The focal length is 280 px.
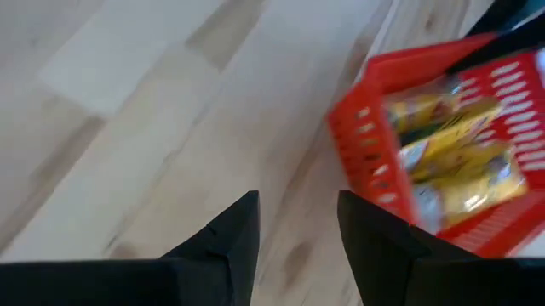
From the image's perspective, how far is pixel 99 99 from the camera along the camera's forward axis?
0.164 meters

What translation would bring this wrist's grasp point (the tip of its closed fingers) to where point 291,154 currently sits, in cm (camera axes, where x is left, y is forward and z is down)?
(0.0, 10.0, -1.8)

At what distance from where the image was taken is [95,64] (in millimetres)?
165

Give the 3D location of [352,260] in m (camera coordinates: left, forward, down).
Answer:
(-0.024, 0.091, 0.036)

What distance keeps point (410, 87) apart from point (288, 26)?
0.105 m

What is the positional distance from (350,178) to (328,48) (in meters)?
0.112

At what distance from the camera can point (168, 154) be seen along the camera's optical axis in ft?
0.577

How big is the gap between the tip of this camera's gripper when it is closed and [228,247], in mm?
52

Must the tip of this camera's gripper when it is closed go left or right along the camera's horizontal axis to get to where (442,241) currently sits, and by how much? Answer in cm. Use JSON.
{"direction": "right", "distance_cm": 2.9}

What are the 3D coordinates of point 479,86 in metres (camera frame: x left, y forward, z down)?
(-0.159, 0.216, -0.053)

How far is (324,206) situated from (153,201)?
12.2 cm

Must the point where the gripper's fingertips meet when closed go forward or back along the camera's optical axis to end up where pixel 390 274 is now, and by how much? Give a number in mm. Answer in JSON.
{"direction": "back", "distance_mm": 41}

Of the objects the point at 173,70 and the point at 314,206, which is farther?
the point at 314,206

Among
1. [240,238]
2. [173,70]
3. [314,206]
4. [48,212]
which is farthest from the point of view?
[314,206]

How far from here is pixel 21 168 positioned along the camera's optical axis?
14.7 centimetres

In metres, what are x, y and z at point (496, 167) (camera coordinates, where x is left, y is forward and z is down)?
(-0.135, 0.168, 0.008)

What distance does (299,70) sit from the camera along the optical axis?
0.220 meters

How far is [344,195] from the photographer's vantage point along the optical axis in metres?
0.100

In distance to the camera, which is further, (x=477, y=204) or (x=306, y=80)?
(x=306, y=80)

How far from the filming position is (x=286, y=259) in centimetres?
19.9

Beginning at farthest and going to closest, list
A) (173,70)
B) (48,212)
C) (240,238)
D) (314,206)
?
1. (314,206)
2. (173,70)
3. (48,212)
4. (240,238)

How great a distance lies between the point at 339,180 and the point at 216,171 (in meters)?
0.098

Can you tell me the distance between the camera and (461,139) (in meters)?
0.179

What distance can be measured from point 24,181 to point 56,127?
33 millimetres

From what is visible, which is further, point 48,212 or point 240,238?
point 48,212

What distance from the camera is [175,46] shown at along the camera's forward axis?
0.185 meters

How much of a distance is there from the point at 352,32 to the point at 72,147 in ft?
0.754
